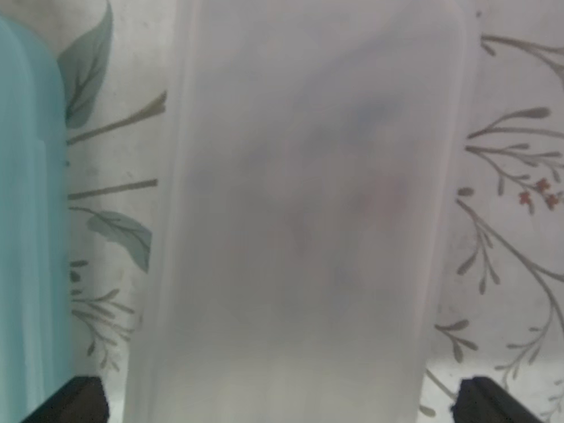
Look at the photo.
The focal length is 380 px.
[INFO] farther of pixel column 33, row 135 and pixel column 357, row 317: Pixel column 357, row 317
[INFO] pixel column 377, row 284 depth from viewpoint: 11.7 cm
[INFO] depth at pixel column 323, row 384: 12.2 cm
[INFO] pixel column 316, row 335 distance from lens: 11.8 cm
